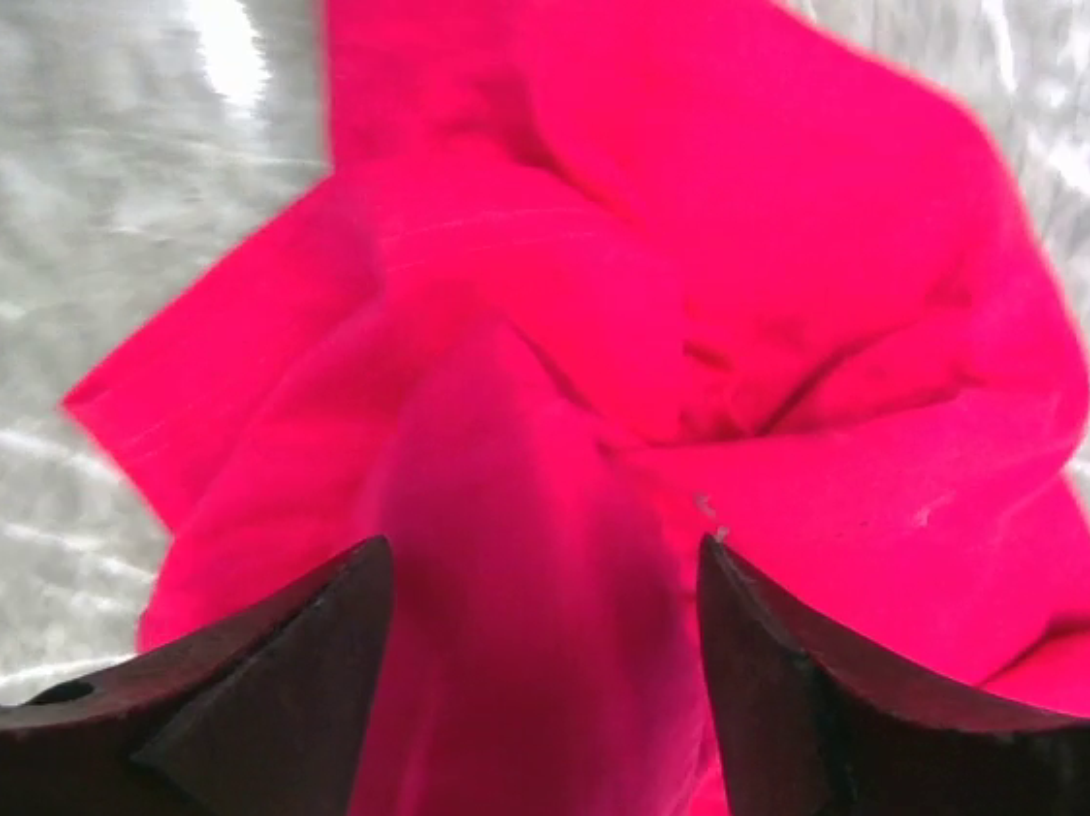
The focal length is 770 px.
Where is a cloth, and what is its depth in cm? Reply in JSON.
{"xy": [644, 276], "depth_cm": 18.6}
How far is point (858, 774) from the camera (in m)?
0.066
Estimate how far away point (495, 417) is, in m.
0.169
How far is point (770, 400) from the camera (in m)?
0.217
